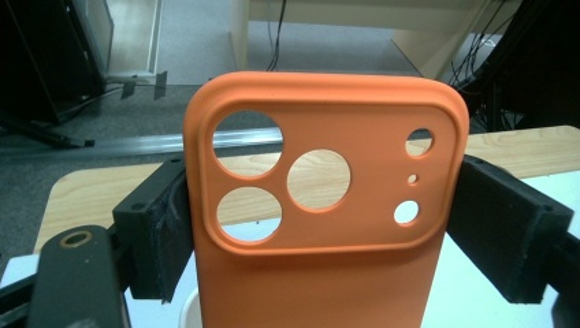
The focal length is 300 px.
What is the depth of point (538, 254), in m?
0.067
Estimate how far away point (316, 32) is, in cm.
207.1
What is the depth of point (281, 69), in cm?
171.0
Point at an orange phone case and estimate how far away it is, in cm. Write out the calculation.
Pixel: (339, 271)
Edges: (190, 200), (452, 200)
Span in the image = 452 - 190 = 262 px
Actual span ≈ 7.4 cm
Depth = focal length * actual span / span in the image = 300 * 7.4 / 262 = 8.5 cm
